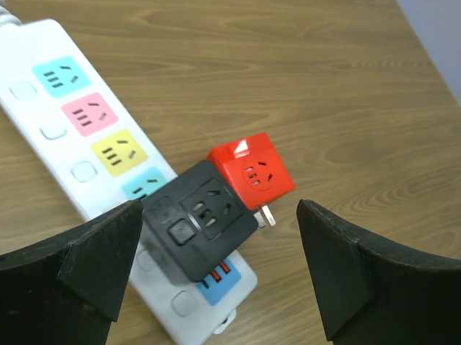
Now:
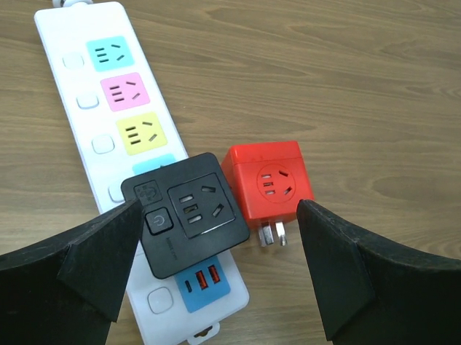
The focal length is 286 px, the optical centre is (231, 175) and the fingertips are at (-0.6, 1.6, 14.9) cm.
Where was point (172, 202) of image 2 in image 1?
[188, 212]
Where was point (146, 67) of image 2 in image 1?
[103, 85]
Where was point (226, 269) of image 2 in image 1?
[232, 259]
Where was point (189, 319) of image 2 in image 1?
[214, 312]
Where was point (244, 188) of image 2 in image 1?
[234, 184]
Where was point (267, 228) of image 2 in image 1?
[258, 213]
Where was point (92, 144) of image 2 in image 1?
[73, 173]
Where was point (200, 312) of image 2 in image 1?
[221, 302]
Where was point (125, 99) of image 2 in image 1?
[93, 121]
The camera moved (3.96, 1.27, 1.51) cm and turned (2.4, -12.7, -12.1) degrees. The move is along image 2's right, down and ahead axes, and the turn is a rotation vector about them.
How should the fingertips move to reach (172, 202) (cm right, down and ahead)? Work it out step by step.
Match in image 1: (188, 212)
Lens distortion: small
With the camera's turn undone = (188, 212) rotated by (-2.4, 12.7, 12.1) degrees = (243, 221)
Disparity in x = 243 - 172 = 71 px
Pixels from centre = 243 - 231 = 12 px
Depth = (focal length * move right - pixels from centre * move ahead) / disparity = (286 * 3.96 - 12 * 1.51) / 71 = (1132.56 - 18.12) / 71 = 1114.44 / 71 = 15.7 cm
Right of the camera = (x - centre x) * depth / focal length = (172 - 231) * 15.7 / 286 = -3.2 cm
Down from the camera = (y - centre y) * depth / focal length = (202 - 175) * 15.7 / 286 = 1.5 cm
Offset = (right, down, depth) - fingertips = (-3.2, 1.5, 15.7) - (-0.6, 1.6, 14.9) = (-2.6, -0.1, 0.8) cm
Between the fingers? maybe
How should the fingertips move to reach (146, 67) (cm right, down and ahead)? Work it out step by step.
Match in image 1: (103, 85)
Lens distortion: small
With the camera's turn undone = (103, 85) rotated by (-2.4, 12.7, 12.1) degrees = (192, 87)
Disparity in x = 192 - 146 = 46 px
Pixels from centre = 192 - 231 = -39 px
Depth = (focal length * move right - pixels from centre * move ahead) / disparity = (286 * 3.96 - (-39) * 1.51) / 46 = (1132.56 - (-58.89)) / 46 = 1191.45 / 46 = 25.9 cm
Right of the camera: about -7.8 cm
Down from the camera: about -9.9 cm
Offset = (right, down, depth) - fingertips = (-7.8, -9.9, 25.9) - (-0.6, 1.6, 14.9) = (-7.2, -11.5, 11.0) cm
Between the fingers? no
